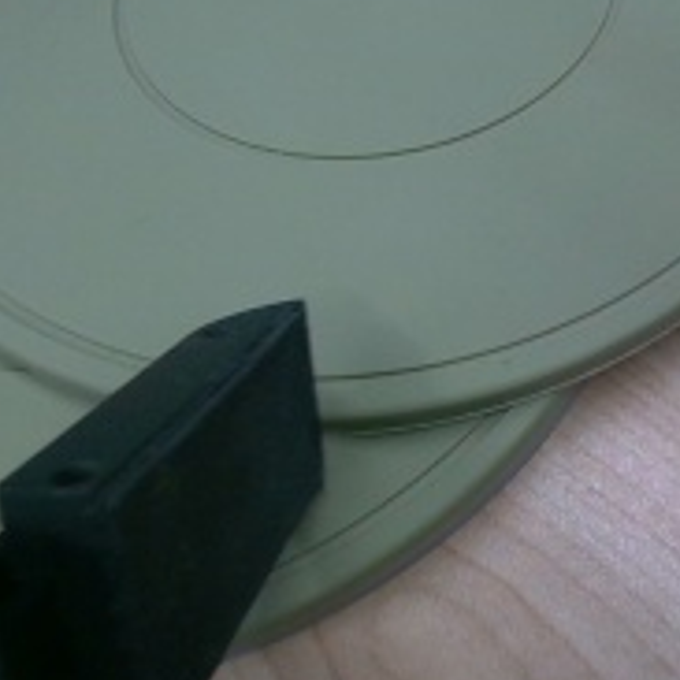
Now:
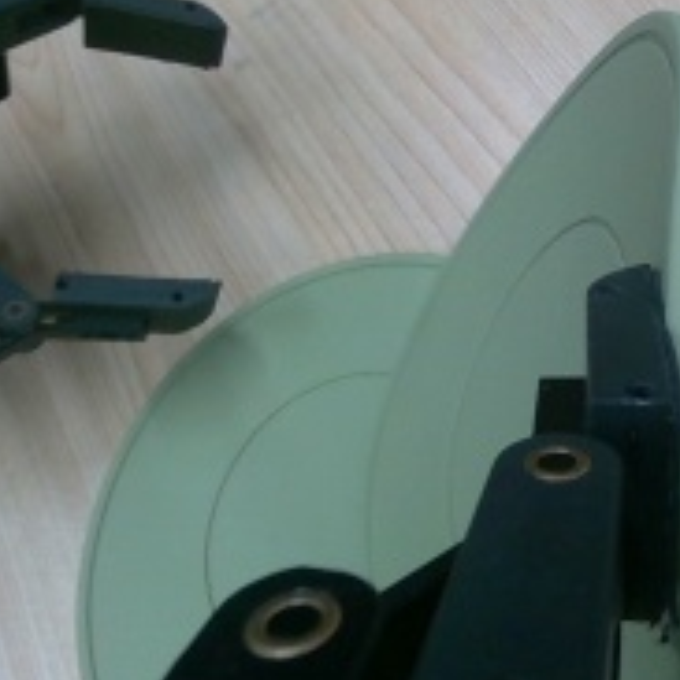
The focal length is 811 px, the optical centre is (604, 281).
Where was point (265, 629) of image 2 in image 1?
on the gripper
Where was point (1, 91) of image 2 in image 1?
out of view
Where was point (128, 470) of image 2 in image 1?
out of view
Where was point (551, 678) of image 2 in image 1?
on the gripper
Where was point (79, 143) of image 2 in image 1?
out of view
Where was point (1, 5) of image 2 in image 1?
out of view
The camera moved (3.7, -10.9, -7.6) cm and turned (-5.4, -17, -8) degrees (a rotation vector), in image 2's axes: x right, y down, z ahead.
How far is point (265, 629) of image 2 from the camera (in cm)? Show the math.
Match in image 1: it moves with the camera, so can't triangulate
Estimated depth: about 5.6 cm
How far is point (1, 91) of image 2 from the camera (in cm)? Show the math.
Match in image 1: out of view, so can't triangulate
Estimated depth: about 25.7 cm
